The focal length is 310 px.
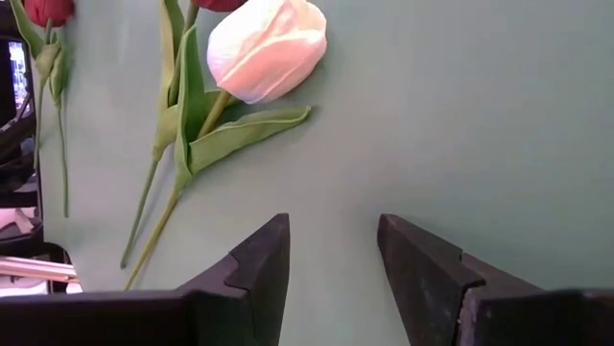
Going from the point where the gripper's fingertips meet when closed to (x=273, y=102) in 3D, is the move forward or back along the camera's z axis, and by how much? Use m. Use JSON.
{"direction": "forward", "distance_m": 0.033}

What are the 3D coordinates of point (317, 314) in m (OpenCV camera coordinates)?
(0.002, 0.063, 0.139)

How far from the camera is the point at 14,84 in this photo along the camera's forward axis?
0.75m

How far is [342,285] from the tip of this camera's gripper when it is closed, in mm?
33

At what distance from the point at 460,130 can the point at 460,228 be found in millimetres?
29

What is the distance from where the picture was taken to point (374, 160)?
0.364ft

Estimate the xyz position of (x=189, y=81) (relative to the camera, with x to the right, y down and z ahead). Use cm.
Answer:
(-5.9, -4.4, 14.8)

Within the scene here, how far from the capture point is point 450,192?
94 millimetres

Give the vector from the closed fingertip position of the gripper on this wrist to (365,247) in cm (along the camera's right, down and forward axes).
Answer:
(0.9, 1.0, 0.9)

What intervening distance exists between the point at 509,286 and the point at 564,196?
32 mm

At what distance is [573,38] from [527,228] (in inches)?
1.85

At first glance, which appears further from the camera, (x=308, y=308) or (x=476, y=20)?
(x=308, y=308)

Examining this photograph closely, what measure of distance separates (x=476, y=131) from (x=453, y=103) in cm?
1.0

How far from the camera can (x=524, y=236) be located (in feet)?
0.27

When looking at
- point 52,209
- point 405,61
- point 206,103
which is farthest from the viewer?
point 52,209

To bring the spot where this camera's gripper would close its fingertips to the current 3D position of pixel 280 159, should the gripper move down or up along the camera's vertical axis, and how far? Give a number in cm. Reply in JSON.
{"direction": "up", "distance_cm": 2.5}

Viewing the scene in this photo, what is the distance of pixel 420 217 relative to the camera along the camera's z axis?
4.00 inches

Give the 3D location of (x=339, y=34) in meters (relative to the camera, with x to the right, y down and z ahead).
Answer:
(0.010, -0.051, 0.115)

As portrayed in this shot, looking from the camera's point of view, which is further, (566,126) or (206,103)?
(206,103)

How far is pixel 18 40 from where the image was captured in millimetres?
444

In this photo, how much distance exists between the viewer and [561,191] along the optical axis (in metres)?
0.08

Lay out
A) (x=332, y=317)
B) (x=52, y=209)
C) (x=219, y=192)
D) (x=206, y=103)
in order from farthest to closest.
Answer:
(x=52, y=209) → (x=219, y=192) → (x=206, y=103) → (x=332, y=317)

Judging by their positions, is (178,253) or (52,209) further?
(52,209)

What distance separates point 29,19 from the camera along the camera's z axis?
0.36 meters

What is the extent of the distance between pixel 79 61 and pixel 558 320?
448 mm

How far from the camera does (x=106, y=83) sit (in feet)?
0.95

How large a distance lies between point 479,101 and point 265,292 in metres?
0.07
